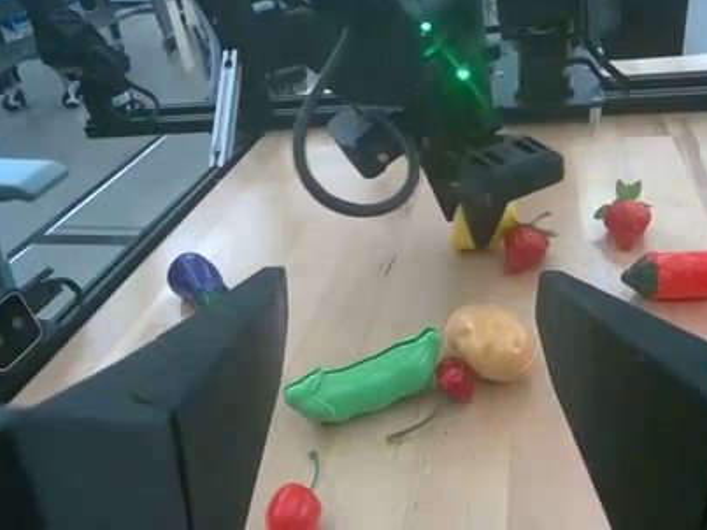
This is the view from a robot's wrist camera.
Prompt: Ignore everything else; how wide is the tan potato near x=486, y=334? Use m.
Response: Roughly 0.052 meters

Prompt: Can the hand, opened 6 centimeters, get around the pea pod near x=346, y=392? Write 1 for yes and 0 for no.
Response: 1

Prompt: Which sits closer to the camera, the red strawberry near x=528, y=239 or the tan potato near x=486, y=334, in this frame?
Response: The tan potato

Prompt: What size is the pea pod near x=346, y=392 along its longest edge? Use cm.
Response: Roughly 8.5 centimeters

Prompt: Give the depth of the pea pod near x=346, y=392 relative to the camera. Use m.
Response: Roughly 0.313 meters

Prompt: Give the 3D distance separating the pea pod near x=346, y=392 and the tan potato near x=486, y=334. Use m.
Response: Roughly 0.086 meters

